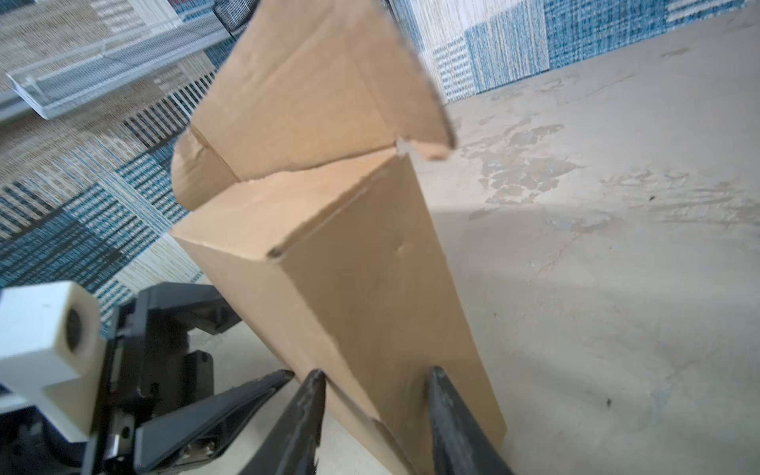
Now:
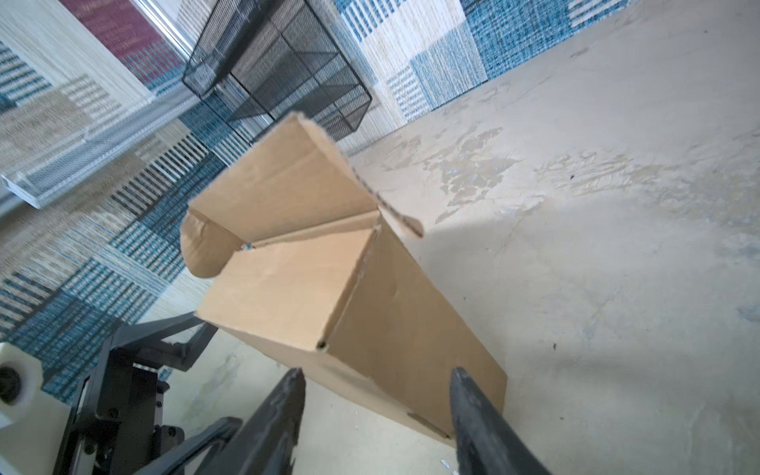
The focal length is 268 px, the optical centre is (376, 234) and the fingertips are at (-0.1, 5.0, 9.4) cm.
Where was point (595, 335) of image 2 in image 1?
[668, 404]
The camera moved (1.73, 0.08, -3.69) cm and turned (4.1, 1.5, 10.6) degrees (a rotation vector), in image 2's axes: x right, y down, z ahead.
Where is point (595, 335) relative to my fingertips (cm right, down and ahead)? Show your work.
Same point in image 1: (668, 404)
Lens distortion: small
Corrected for the turn = (668, 404) rotated by (-4.1, -1.5, -10.6) degrees = (693, 368)
Shift in x = 693 − 595 = 98 px
Pixels from centre = 693 − 376 = 317 px
Depth = (focal length × move right − pixels from centre × move ahead) ÷ shift = (268 × 1.73 − 317 × (-3.69)) ÷ 98 = (463.64 − (-1169.73)) ÷ 98 = 1633.37 ÷ 98 = 16.7 cm
Right of the camera ≈ 13.7 cm
Down from the camera ≈ 5.9 cm
Offset = (right, down, depth) − fingertips = (13.7, 5.9, 16.7) − (-0.1, 5.0, 9.4) = (13.8, 0.9, 7.3) cm
Between the fingers? no
